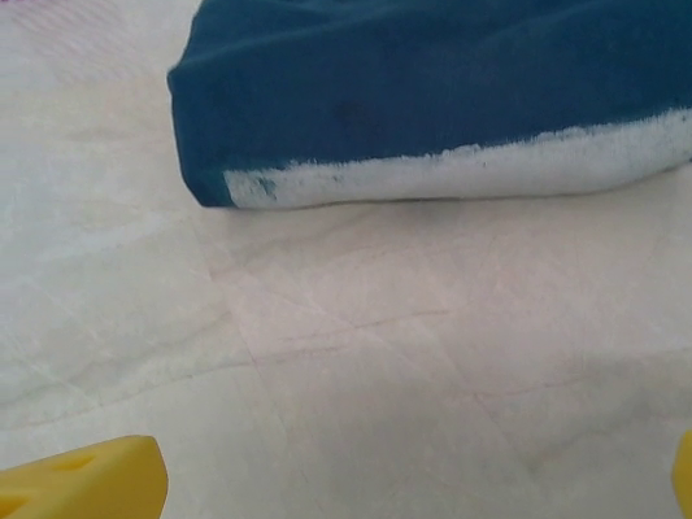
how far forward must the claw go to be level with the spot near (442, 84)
Approximately 126 millimetres.
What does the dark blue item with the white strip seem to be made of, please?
Fabric, it seems.
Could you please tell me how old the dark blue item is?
I can't tell from the photo.
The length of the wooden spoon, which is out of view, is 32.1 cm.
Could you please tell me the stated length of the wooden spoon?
32.1 cm.
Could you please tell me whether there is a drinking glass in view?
No, there isn't.
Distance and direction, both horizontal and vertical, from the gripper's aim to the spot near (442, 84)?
10 millimetres to the right and 51 millimetres up.
